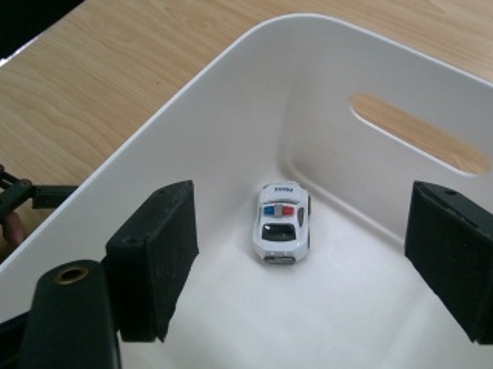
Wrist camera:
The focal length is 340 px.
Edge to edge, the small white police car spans 0.04 m.
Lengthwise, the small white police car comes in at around 0.06 m.
